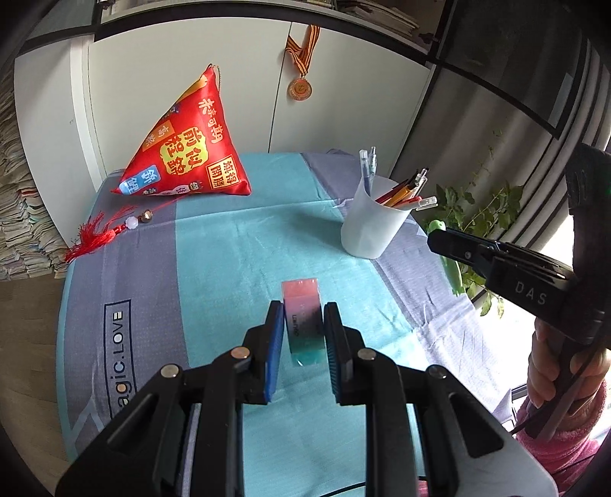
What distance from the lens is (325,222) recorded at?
348 millimetres

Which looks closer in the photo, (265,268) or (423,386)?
(423,386)

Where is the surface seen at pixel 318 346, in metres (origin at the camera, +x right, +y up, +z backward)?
(0.006, -0.050, -0.114)

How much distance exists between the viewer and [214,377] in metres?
0.06

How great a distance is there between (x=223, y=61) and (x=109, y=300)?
1.800 ft

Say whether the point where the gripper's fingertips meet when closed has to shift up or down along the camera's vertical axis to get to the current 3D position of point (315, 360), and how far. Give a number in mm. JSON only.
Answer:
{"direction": "down", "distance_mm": 28}

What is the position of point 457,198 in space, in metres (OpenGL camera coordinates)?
(0.415, 0.140, -0.538)

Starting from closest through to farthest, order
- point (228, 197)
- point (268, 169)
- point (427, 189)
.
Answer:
point (228, 197) < point (268, 169) < point (427, 189)

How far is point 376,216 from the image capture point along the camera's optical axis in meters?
0.26

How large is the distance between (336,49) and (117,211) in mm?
635

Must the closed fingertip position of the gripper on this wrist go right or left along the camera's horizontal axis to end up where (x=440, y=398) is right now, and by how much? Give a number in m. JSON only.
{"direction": "right", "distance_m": 0.039}

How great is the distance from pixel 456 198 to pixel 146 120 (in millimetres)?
846

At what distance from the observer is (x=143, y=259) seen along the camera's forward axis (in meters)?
0.24

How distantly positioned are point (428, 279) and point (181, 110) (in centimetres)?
42.4

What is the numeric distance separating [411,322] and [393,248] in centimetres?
12.4

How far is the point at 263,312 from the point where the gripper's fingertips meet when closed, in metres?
0.12

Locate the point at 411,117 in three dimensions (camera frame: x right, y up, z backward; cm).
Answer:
(39.3, 49.5, -71.3)

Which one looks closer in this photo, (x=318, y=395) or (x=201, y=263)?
(x=318, y=395)

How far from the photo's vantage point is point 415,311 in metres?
0.27

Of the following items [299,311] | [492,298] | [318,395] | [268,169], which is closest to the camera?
[299,311]

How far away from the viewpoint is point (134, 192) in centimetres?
24.1

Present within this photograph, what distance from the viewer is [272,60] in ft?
1.45

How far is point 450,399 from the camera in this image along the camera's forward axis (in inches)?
2.01

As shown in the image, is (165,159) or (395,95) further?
(395,95)

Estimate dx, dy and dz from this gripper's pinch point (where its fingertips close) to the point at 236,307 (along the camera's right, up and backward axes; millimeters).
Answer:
(-74, -27, -104)

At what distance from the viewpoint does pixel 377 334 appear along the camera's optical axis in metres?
0.25

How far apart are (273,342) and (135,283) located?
0.23 m
